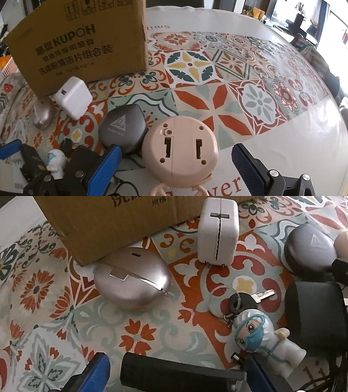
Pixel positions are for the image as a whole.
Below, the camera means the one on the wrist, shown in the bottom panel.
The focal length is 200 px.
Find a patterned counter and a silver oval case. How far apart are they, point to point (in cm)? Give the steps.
Patterned counter: at (26, 289), depth: about 18.4 cm
Silver oval case: at (133, 284), depth: about 13.4 cm
Gap in the image plane: about 14.5 cm
Depth gap = 18.4 - 13.4 = 5.0 cm
Straight-line distance = sqrt(gap in the image plane^2 + depth gap^2) = sqrt(14.5^2 + 5.0^2) = 15.3 cm
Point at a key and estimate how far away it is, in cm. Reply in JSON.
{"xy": [247, 302], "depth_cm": 14.1}
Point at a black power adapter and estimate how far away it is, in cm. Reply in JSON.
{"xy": [316, 318], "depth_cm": 10.6}
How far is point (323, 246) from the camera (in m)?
0.133
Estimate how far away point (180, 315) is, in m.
0.149
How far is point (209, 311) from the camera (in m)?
0.147
